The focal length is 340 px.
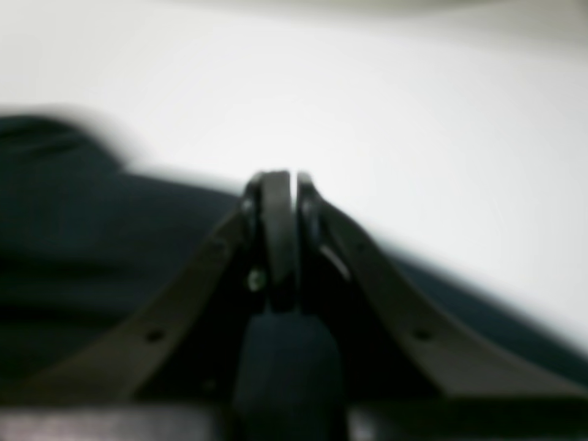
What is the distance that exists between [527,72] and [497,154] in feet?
0.31

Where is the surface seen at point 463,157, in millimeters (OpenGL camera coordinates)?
(110, 41, -217)

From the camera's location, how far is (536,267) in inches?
7.13

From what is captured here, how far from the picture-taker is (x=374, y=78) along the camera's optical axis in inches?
10.17

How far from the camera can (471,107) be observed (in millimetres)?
240

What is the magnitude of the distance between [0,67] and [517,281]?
401 millimetres

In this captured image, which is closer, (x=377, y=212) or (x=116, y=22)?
(x=377, y=212)

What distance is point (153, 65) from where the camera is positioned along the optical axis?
0.27m

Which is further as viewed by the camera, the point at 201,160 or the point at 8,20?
the point at 8,20

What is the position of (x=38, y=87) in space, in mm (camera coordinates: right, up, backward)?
(-197, 102, -256)

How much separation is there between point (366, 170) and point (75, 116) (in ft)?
0.69

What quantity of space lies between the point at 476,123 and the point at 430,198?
75 mm

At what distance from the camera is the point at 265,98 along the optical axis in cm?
24.8

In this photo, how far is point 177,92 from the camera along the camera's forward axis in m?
0.25

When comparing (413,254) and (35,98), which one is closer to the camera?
(413,254)

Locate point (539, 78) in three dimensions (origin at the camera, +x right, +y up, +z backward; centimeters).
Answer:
(18.7, 10.8, -25.5)

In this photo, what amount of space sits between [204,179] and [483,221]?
169mm

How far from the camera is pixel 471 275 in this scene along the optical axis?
0.18 metres

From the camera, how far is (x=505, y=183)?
8.17 inches

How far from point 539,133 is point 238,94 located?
0.21m

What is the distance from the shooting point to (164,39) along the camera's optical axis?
285 millimetres
